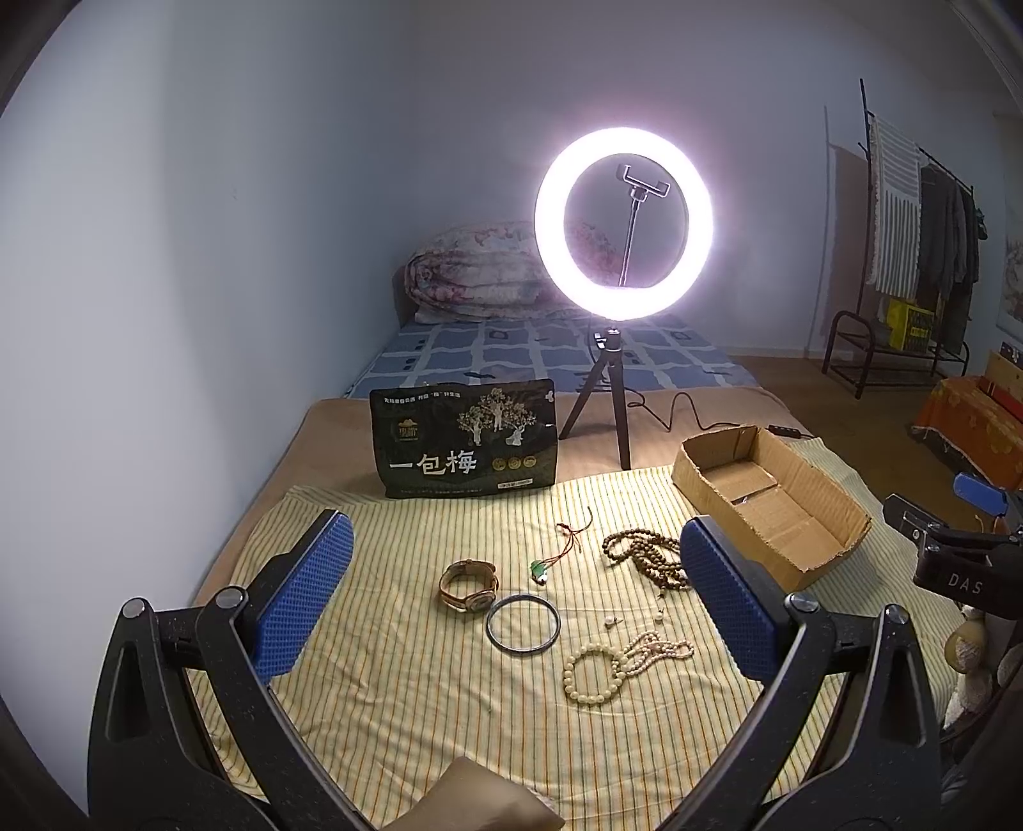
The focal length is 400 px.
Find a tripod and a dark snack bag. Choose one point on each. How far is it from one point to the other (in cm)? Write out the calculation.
Tripod: pixel (617, 396), depth ~ 55.7 cm
Dark snack bag: pixel (465, 442), depth ~ 49.6 cm
Difference across the image ~ 21.8 cm
Depth difference = 55.7 - 49.6 = 6.1 cm
Straight-line distance = sqrt(difference across the image**2 + depth difference**2) = sqrt(21.8**2 + 6.1**2) = 22.6 cm
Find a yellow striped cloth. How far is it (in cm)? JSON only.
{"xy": [397, 691], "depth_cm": 26.9}
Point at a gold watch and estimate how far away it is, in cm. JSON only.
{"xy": [468, 585], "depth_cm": 38.2}
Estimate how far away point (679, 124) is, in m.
1.350
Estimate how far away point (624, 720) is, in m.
0.239
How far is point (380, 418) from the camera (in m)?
0.476
